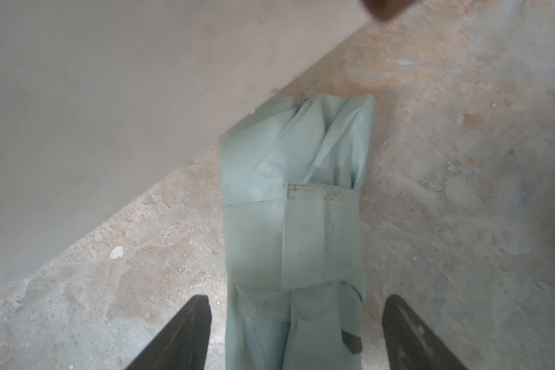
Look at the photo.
**Determine the lateral and vertical displacement of the end effector required to align it with the mint-green umbrella at (293, 153) in the end effector's frame. Measure in metres.**
0.001 left, then 0.048 up

**i need the depth for the mint-green umbrella at (293, 153)
Measure in metres.**
0.094

